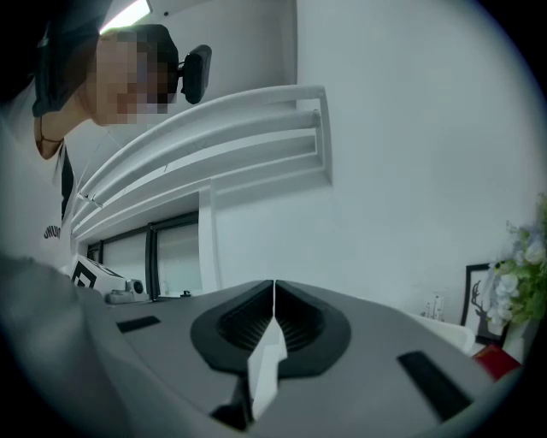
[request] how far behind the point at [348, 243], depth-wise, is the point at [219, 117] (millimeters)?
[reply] 367 mm
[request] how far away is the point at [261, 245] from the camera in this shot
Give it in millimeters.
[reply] 827 mm
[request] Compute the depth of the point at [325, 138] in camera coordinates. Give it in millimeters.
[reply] 830 mm
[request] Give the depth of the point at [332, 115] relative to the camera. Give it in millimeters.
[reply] 649 mm
